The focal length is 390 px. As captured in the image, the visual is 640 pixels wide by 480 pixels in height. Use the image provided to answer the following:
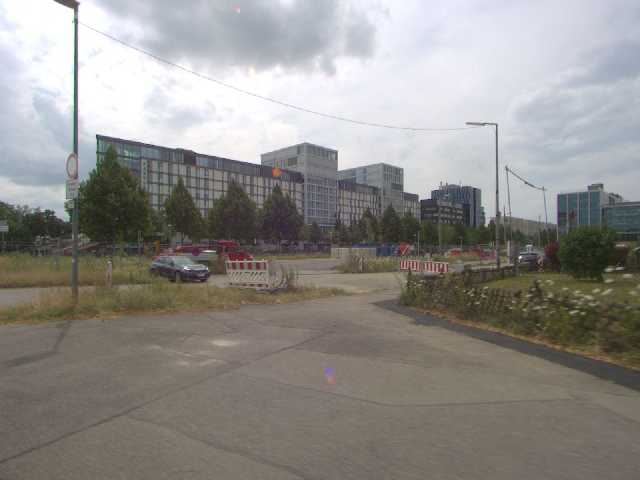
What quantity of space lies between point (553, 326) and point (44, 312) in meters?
9.86

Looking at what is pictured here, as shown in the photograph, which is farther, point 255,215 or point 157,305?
point 255,215

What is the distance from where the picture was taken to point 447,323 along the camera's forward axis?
317 inches

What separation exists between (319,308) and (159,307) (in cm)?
395

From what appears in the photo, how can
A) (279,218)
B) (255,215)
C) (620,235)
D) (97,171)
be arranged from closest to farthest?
(620,235), (97,171), (255,215), (279,218)

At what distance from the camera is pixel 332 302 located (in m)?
11.7

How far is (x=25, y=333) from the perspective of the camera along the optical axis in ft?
22.1

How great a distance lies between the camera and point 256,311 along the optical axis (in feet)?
30.6

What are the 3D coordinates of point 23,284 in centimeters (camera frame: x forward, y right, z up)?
(1700, -1343, -193)

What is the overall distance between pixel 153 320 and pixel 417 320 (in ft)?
18.0

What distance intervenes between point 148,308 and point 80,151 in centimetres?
394

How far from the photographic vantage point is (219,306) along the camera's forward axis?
9.75 m

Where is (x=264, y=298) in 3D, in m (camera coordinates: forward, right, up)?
(11.81, -1.69, -1.70)

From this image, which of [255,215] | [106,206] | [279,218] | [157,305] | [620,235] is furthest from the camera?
[279,218]

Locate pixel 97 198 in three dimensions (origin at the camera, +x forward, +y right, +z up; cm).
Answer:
(4764, -2783, 497)

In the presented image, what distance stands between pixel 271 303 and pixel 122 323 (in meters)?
4.50

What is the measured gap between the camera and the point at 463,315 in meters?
8.36

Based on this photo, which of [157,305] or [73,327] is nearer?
[73,327]

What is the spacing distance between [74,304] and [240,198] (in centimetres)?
5772

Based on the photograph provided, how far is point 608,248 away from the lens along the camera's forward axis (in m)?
14.8

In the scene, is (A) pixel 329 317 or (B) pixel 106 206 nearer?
(A) pixel 329 317

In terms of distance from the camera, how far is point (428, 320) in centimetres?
833

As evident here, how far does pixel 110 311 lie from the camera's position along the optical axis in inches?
329
